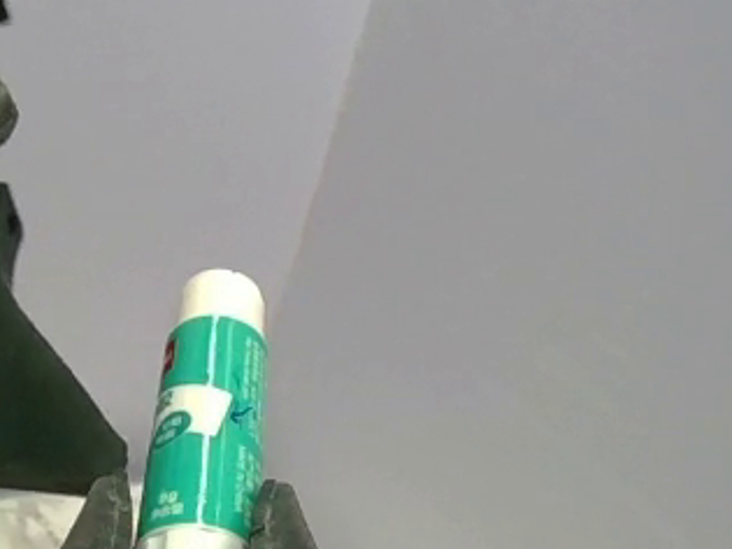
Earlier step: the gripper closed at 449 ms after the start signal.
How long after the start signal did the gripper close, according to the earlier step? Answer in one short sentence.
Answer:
The gripper closed 449 ms after the start signal.
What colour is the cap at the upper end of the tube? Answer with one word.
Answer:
White
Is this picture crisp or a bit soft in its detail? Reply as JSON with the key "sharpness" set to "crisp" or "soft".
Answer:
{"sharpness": "soft"}
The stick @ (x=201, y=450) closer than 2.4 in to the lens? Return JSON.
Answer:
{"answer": false}
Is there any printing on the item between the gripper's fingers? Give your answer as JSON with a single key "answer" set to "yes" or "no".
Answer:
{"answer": "yes"}
